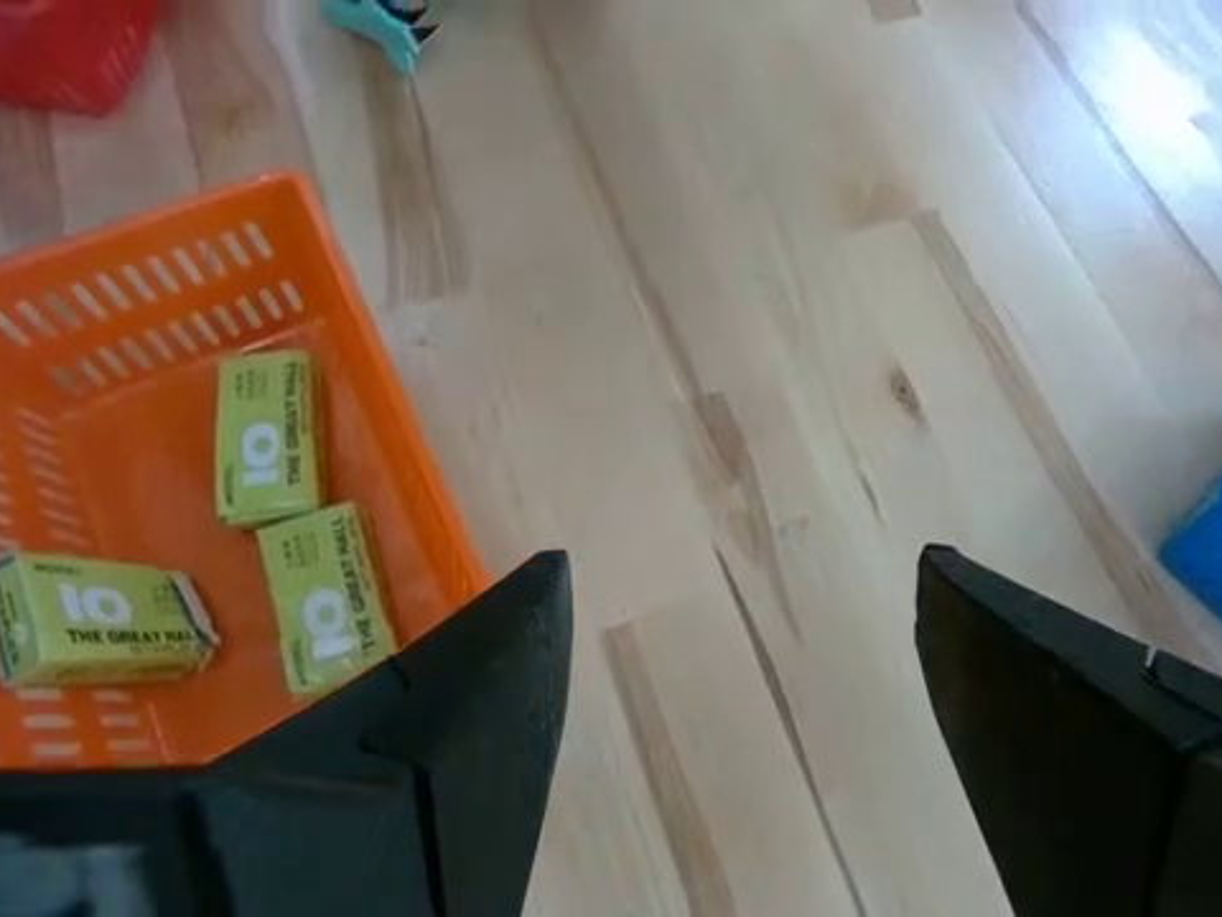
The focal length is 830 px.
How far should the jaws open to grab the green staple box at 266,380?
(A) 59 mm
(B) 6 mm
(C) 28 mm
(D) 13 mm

C

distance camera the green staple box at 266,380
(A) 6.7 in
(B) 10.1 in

B

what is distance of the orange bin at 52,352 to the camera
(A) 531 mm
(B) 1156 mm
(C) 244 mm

C

